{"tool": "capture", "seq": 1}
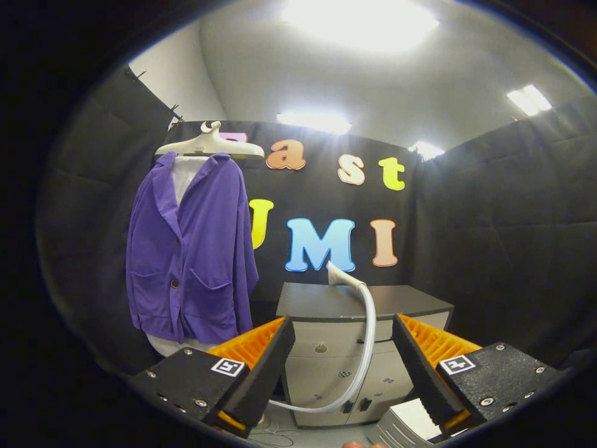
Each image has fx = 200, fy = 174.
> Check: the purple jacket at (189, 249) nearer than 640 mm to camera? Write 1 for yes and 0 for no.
1
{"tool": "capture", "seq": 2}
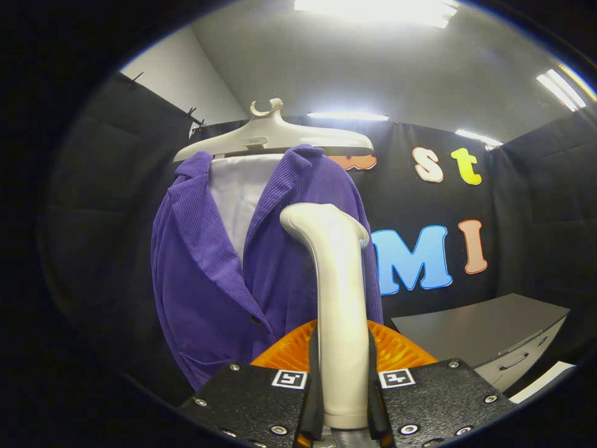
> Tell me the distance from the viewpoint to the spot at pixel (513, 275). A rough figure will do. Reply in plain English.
Depth: 551 mm.
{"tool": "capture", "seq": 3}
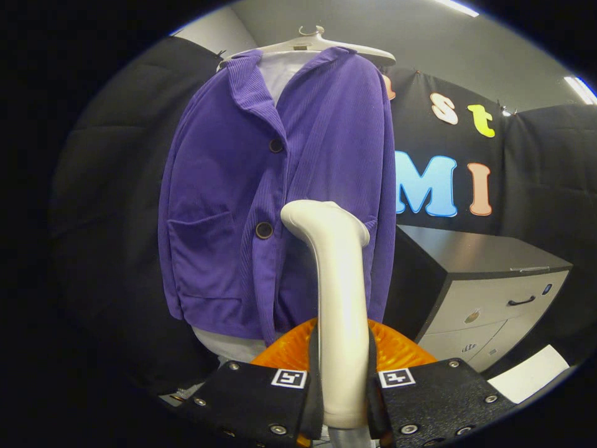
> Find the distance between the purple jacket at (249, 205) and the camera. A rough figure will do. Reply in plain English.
The purple jacket at (249, 205) sits about 271 mm away.
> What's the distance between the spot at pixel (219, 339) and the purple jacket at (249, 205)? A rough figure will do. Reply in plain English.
Best guess: 271 mm.
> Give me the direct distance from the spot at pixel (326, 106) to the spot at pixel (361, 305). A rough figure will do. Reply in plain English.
It's about 271 mm.
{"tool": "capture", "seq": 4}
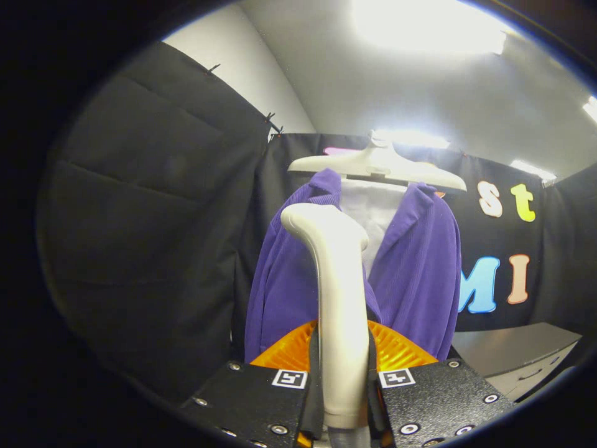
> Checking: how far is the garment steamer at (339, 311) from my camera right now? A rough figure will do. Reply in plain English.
Roughly 108 mm.
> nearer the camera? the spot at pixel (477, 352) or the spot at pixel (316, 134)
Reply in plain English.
Closer: the spot at pixel (477, 352)
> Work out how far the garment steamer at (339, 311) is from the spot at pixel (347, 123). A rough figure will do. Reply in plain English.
About 3418 mm apart.
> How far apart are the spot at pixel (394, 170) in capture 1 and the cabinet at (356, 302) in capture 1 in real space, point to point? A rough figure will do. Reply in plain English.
Best guess: 1079 mm.
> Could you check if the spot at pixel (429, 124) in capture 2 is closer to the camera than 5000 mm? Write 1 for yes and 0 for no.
1
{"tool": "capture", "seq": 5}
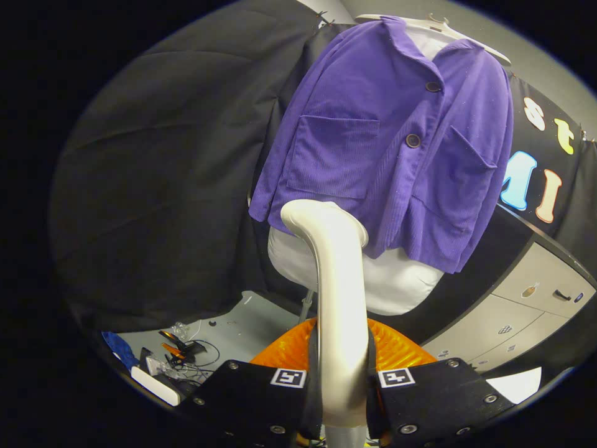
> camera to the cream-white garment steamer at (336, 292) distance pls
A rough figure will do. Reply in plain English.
Estimated at 117 mm.
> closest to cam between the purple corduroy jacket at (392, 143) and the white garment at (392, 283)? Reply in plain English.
The purple corduroy jacket.
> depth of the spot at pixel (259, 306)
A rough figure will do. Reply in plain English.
About 1283 mm.
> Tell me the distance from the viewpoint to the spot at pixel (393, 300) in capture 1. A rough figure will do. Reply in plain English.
I'd say 531 mm.
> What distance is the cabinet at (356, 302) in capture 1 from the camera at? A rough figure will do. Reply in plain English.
About 536 mm from the camera.
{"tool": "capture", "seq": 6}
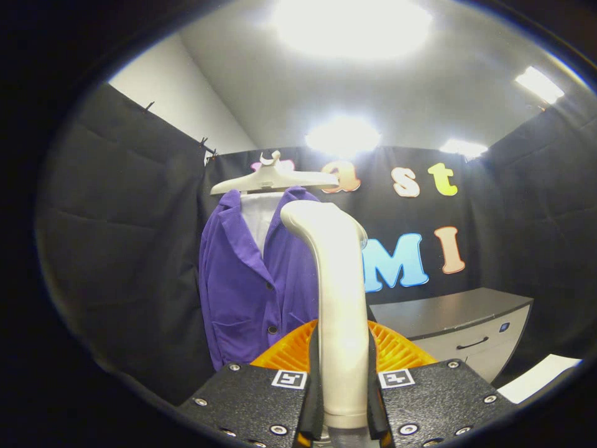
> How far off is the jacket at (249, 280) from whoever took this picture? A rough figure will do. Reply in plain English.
I'd say 451 mm.
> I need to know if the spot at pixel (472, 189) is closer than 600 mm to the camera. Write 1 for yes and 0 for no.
0
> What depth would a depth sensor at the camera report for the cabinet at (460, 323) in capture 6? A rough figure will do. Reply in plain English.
The cabinet at (460, 323) in capture 6 sits about 336 mm away.
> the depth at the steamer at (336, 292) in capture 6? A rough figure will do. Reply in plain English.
Estimated at 116 mm.
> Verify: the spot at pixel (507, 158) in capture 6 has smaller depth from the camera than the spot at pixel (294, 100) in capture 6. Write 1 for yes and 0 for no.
1
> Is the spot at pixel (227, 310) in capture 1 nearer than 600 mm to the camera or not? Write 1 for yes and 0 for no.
1
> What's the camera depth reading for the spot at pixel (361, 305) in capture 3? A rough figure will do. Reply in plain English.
Approximately 112 mm.
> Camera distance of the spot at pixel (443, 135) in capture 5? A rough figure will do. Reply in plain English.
That's 194 mm.
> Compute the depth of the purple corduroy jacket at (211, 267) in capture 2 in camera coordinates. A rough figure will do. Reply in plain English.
Looks like 233 mm.
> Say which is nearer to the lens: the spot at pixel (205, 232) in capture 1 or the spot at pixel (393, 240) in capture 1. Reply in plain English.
The spot at pixel (205, 232) in capture 1 is in front.
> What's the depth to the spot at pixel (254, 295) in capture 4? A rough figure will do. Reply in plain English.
The depth is 337 mm.
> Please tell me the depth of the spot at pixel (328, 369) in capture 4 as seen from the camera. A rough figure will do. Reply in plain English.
It's roughly 81 mm from the lens.
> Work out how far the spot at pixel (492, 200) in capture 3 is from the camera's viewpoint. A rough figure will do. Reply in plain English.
676 mm.
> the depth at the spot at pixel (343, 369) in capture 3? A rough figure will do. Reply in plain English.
Depth: 78 mm.
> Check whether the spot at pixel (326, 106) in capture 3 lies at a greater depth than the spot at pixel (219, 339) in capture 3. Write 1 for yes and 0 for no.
0
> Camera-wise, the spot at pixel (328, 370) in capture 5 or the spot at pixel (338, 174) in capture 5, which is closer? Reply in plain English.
The spot at pixel (328, 370) in capture 5 is nearer the lens.
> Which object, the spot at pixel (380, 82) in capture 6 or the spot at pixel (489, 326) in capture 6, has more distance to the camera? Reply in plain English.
I think the spot at pixel (380, 82) in capture 6.
